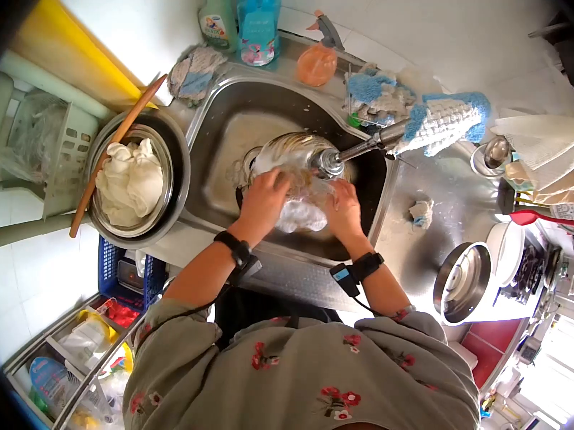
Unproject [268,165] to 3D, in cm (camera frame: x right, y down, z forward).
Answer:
(-4.4, -11.4, 49.8)

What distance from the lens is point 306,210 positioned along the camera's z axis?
507 mm

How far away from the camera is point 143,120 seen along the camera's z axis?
363mm

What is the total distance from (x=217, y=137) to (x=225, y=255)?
0.407m

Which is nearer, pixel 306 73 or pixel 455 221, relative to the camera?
pixel 306 73

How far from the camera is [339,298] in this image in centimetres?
50.0

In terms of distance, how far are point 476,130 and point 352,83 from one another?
19.8cm

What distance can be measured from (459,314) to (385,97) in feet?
2.094

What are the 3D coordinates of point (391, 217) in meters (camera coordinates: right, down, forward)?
(0.260, 0.007, 0.510)

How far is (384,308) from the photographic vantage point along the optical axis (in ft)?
1.134

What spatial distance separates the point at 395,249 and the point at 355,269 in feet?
0.661

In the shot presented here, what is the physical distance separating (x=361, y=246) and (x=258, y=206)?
0.196 meters

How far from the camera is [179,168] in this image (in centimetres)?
37.1

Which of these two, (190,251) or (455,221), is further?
(455,221)

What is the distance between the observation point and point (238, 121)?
60.1 cm

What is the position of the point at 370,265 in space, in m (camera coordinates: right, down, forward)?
(0.151, 0.092, 0.371)

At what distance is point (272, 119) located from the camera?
636 millimetres

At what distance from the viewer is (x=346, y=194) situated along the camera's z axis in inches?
16.30

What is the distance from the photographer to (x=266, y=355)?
24.3 centimetres

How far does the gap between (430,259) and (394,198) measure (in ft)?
0.732
